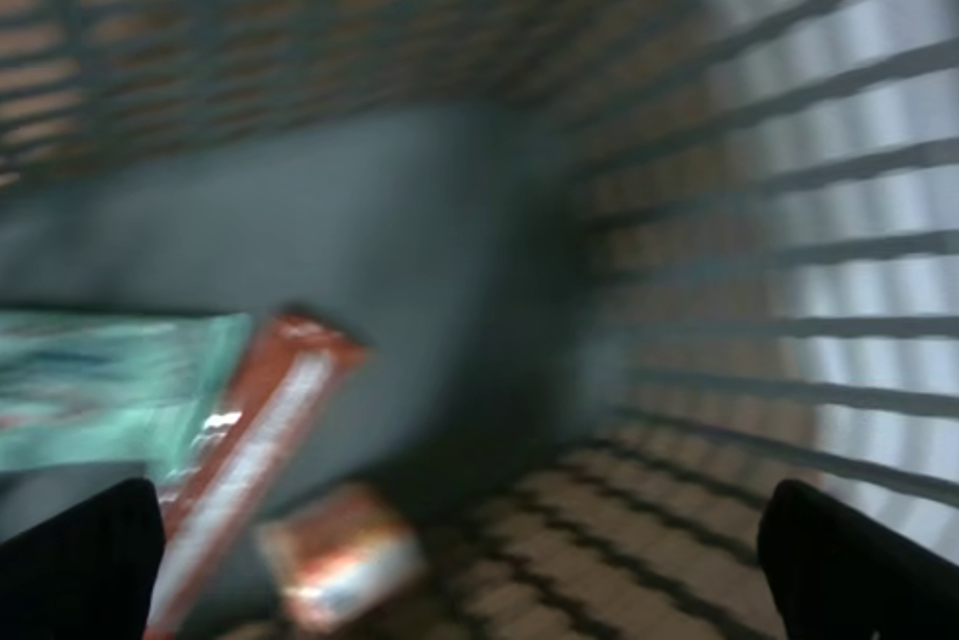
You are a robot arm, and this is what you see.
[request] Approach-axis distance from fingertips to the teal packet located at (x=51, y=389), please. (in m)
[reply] approximately 0.176 meters
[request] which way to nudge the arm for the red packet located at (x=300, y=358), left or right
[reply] left
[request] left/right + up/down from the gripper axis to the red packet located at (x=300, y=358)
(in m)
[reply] left: 0.087 meters, down: 0.116 meters
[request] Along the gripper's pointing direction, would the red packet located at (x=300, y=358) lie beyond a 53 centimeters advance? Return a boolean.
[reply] false
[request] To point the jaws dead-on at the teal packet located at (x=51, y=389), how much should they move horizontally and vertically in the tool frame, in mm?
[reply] left: 194 millimeters, down: 101 millimeters
